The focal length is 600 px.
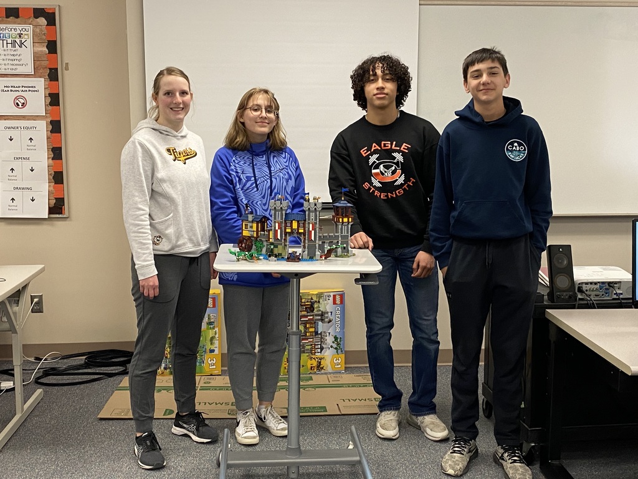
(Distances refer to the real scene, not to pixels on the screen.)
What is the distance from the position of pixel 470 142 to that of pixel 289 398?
45.3 inches

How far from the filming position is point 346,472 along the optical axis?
2.33m

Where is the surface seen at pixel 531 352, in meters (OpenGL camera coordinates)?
(0.84, -0.45, -2.38)

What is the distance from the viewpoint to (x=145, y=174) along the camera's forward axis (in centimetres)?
218

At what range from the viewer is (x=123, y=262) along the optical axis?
3.71 meters

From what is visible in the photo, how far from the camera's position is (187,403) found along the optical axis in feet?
8.52

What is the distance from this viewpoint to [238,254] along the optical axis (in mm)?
2010

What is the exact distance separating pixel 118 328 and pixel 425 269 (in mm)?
2139

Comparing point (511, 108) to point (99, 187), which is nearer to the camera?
point (511, 108)

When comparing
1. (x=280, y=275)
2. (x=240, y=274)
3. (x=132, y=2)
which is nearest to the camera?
(x=280, y=275)

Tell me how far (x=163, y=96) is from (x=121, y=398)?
160 centimetres

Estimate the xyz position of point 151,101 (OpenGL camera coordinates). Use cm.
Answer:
(-94, 77, -336)

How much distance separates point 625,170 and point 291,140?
6.65 ft

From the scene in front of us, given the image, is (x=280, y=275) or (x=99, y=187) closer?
(x=280, y=275)

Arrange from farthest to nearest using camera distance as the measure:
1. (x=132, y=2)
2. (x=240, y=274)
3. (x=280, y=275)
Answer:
(x=132, y=2), (x=240, y=274), (x=280, y=275)

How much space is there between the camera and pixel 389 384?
2668 millimetres

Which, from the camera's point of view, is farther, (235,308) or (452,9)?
(452,9)

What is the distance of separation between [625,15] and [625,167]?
884mm

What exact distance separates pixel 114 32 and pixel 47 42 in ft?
1.28

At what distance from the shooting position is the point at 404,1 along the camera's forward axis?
11.1 feet

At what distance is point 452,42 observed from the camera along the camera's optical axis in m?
3.46

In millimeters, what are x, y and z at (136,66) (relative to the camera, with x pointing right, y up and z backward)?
(-1021, 968, -3354)

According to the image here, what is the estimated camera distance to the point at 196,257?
2.38 m
